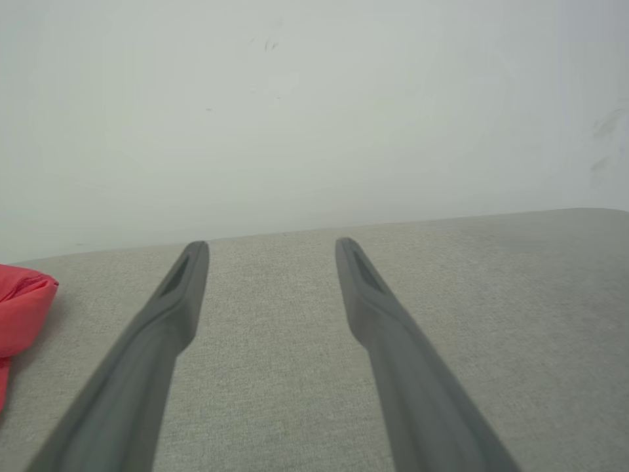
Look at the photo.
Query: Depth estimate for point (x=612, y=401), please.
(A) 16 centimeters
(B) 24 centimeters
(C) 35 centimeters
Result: B
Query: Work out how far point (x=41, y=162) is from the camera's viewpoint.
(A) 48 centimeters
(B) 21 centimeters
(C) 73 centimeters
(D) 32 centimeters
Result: A
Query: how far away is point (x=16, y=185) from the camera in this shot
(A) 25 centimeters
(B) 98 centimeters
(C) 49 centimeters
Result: C
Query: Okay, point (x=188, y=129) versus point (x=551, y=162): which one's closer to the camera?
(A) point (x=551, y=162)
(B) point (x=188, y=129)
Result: B
